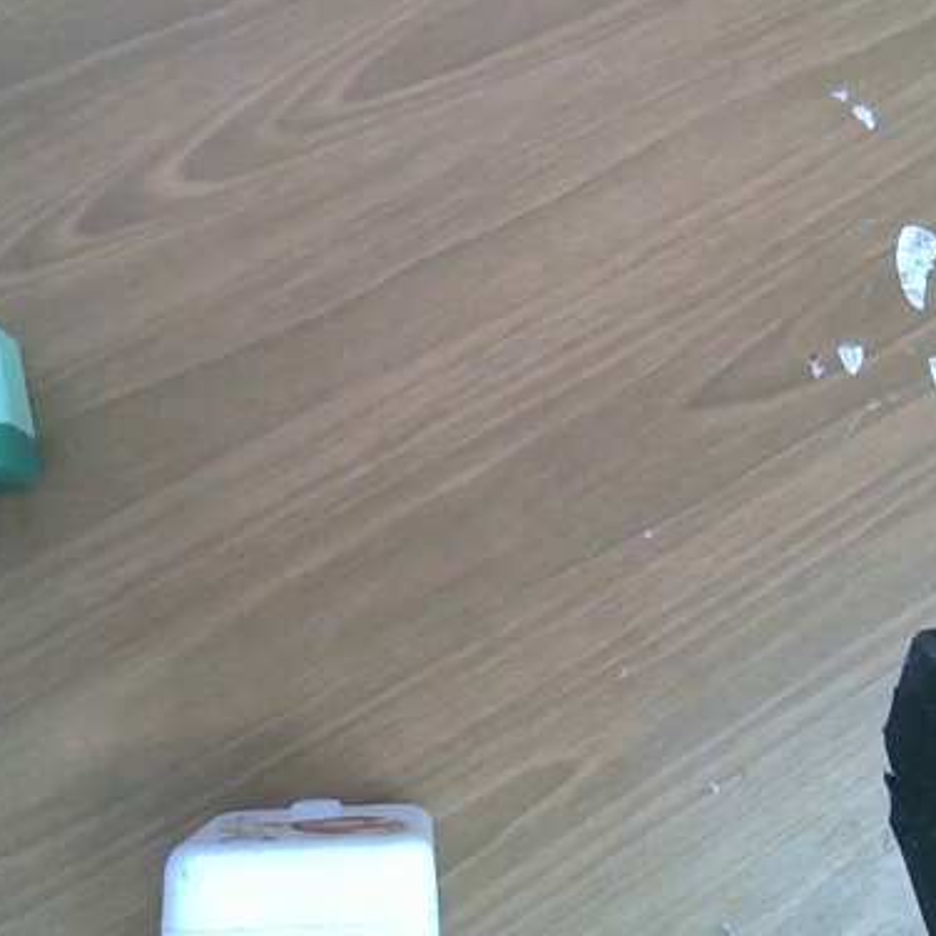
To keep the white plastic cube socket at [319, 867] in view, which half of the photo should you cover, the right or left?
right
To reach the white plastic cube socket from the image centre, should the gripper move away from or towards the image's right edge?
away from
